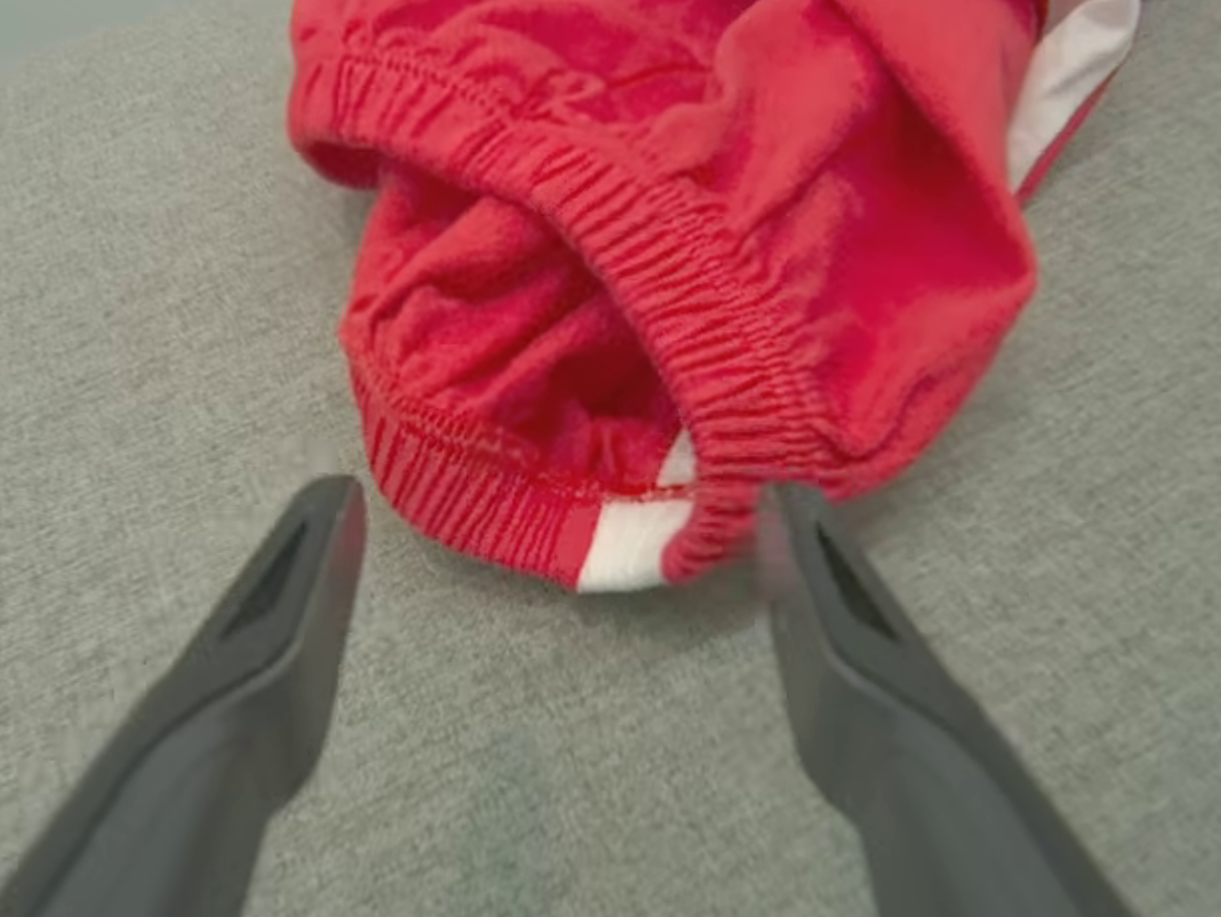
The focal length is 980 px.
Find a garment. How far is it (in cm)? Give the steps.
Location: (713, 45)
Edges: (361, 245), (1120, 61)
Size in the image = √((1120 - 361)² + (245 - 61)²) = 781 px
Physical size ≈ 14.0 cm
Distance from the camera = focal length · physical size / size in the image = 980 · 14.0 / 781 = 17.6 cm
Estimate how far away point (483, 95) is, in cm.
16.0
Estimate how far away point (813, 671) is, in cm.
8.8
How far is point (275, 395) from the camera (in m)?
0.19
